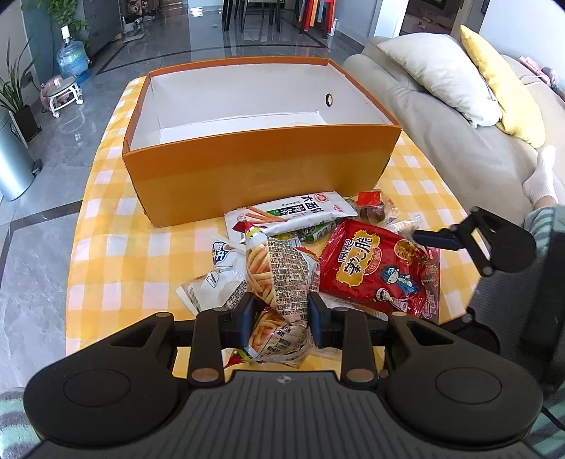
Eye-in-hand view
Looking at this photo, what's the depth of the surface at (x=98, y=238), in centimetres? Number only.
26.3
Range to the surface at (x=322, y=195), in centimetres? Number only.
30.3
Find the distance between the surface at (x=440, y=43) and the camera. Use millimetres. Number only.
569
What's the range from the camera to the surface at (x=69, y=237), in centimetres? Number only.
68.5
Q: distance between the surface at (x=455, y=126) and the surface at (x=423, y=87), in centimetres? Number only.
20.9
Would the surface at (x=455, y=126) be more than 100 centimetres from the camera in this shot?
No.
